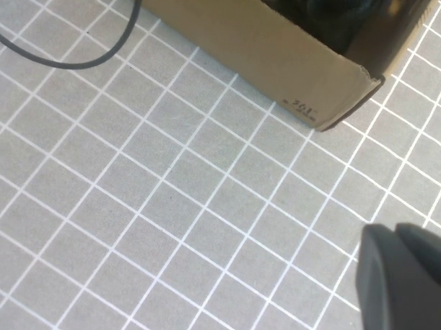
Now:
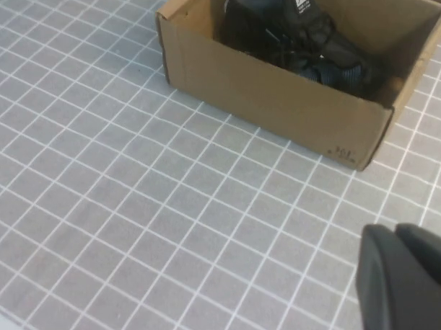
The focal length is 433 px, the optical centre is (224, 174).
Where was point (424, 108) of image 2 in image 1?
[415, 46]
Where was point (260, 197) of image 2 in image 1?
[185, 157]
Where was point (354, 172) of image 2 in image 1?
[312, 132]
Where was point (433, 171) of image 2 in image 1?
[407, 141]
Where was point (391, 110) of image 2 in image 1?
[380, 81]
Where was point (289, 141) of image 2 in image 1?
[236, 75]
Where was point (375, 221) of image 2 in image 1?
[324, 204]
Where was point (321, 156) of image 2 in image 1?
[274, 104]
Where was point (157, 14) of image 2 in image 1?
out of view
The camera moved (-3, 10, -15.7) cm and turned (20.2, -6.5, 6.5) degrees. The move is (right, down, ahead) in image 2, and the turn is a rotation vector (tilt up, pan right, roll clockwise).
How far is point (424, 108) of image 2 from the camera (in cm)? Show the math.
Match in image 1: (415, 46)
Lens distortion: small
Without the rotation = (415, 46) rotated by (-20.2, 6.5, -6.5) degrees = (458, 176)
Parallax in y = 176 - 108 = 68 px
Pixels from centre = 176 - 174 = 2 px
Depth = (focal length · move down - pixels from centre · move ahead) / parallax = (433 · 10 - 2 · (-15.7)) / 68 = (4330 - (-31.4)) / 68 = 4361.4 / 68 = 64.1 cm
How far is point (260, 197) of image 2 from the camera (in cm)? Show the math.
Match in image 1: (185, 157)
Lens distortion: small
Without the rotation = (185, 157) rotated by (-20.2, 6.5, -6.5) degrees = (241, 316)
Parallax in y = 316 - 197 = 119 px
Pixels from centre = 316 - 174 = 142 px
Depth = (focal length · move down - pixels from centre · move ahead) / parallax = (433 · 10 - 142 · (-15.7)) / 119 = (4330 - (-2229.4)) / 119 = 6559.4 / 119 = 55.1 cm
